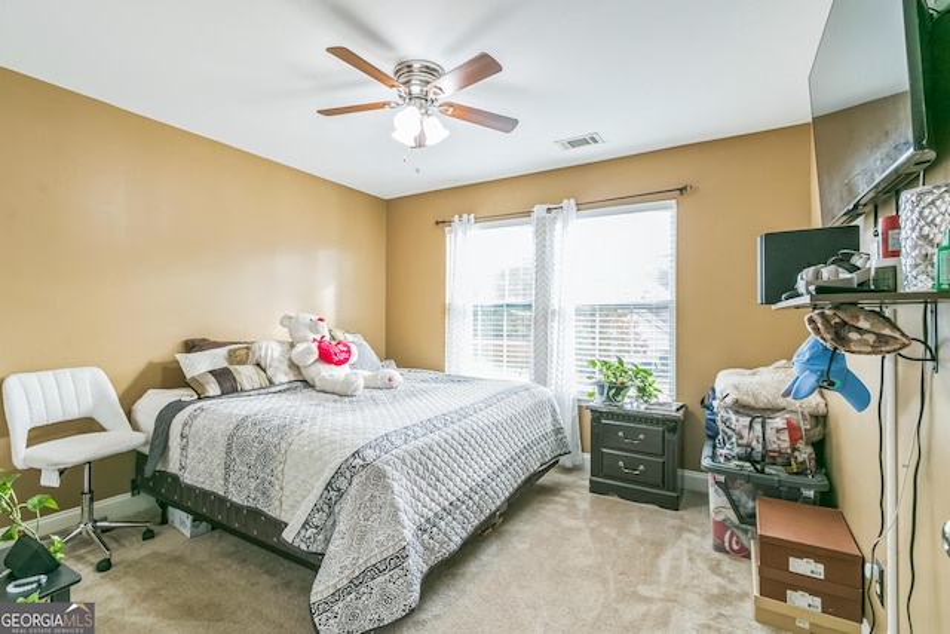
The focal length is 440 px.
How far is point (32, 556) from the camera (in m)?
1.445
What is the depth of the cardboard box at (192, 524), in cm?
255.7
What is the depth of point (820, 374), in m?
1.281
